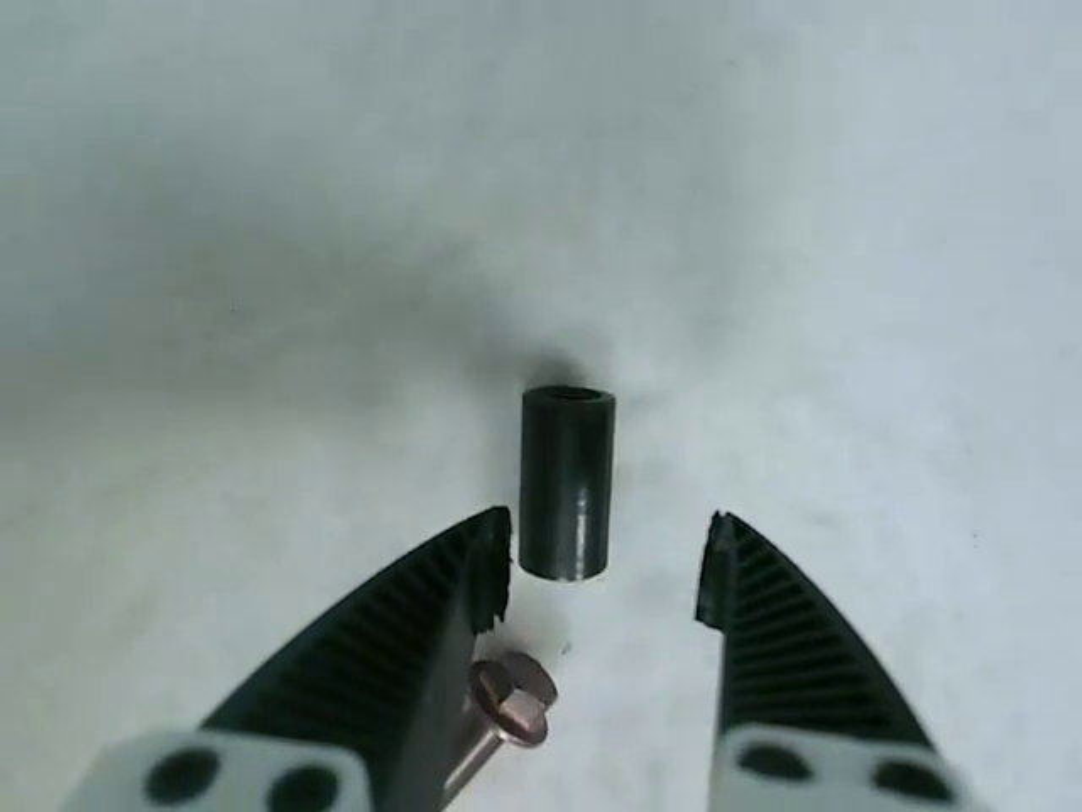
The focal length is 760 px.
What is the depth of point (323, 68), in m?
0.142
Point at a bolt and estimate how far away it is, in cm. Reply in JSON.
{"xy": [509, 701], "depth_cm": 15.8}
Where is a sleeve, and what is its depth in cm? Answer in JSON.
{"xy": [567, 482], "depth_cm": 14.4}
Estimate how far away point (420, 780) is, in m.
0.088
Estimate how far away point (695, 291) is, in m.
0.163
